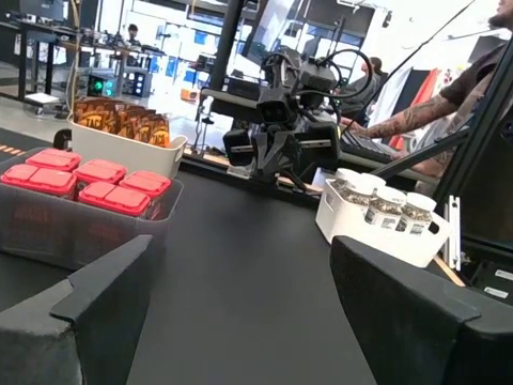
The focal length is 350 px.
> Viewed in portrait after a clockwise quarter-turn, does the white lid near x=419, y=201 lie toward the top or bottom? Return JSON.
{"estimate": "bottom"}
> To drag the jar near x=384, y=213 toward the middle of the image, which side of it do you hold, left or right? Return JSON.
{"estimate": "left"}
